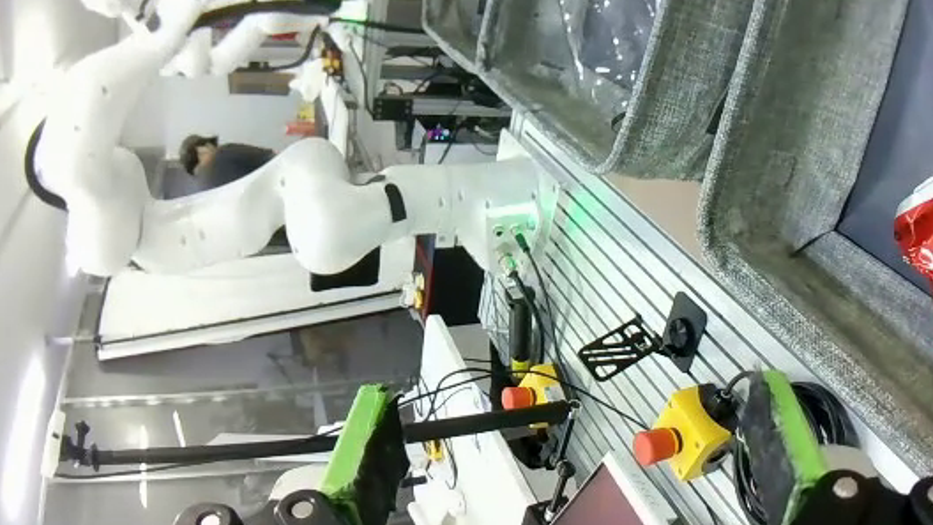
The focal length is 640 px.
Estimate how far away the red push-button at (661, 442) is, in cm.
66.8
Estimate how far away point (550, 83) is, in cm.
60.3
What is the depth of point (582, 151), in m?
0.449
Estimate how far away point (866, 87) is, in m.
0.332
